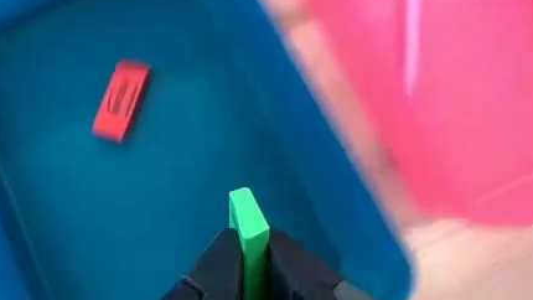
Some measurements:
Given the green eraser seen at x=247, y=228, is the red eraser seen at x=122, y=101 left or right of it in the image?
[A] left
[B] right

A

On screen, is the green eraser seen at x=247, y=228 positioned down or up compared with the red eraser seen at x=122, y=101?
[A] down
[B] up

A

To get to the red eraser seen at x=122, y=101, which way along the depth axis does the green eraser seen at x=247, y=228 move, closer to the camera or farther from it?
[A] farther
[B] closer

A

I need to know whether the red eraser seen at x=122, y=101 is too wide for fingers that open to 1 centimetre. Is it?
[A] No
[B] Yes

B

